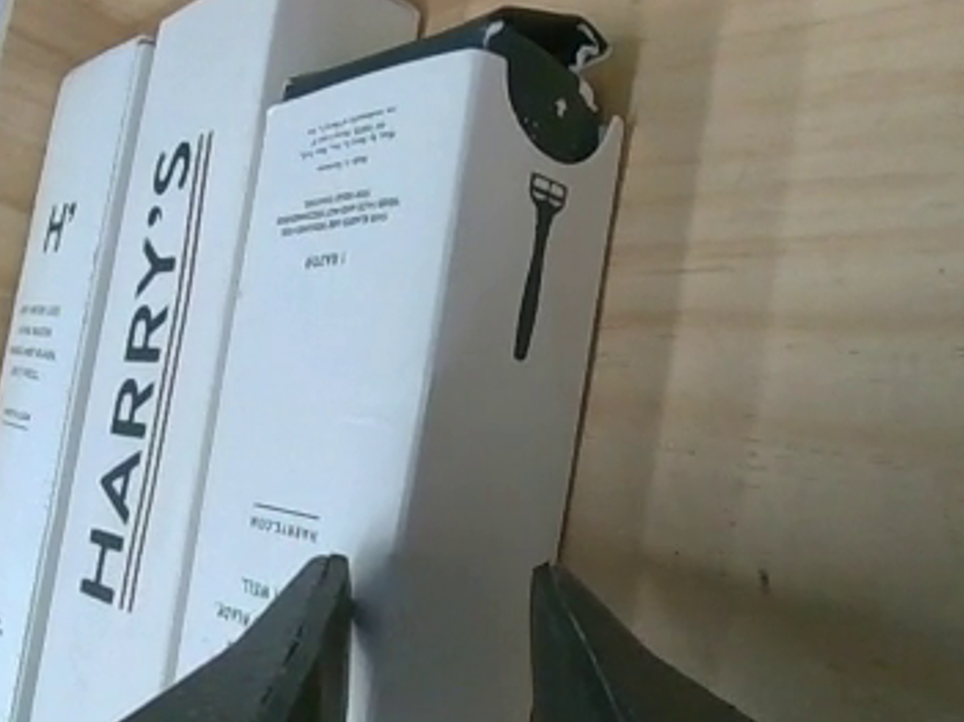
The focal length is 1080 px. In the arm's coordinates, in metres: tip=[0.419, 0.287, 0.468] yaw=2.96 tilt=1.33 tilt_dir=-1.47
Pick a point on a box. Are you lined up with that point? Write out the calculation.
Box: at (287, 17)
Where the gripper would land if lowered straight down: (450, 576)
Gap right in the picture ≈ -0.032 m
Gap up in the picture ≈ 0.110 m
Picture right, in the arm's axes = (cos(yaw), sin(yaw)) = (cos(2.96), sin(2.96)) = (-0.984, 0.181)
Picture up, in the arm's axes = (-sin(yaw), cos(yaw)) = (-0.181, -0.984)
Move = gap right × picture right + gap up × picture up = -0.032 × (-0.984, 0.181) + 0.110 × (-0.181, -0.984) = (0.012, -0.114) m
New position = tip + move = (0.419, 0.287) + (0.012, -0.114) = (0.431, 0.173) m
Distance to move = √(0.012² + (-0.114)²) = 0.115 m
Lined up (within 0.02 m)? 0.115 ≥ 0.02, so no
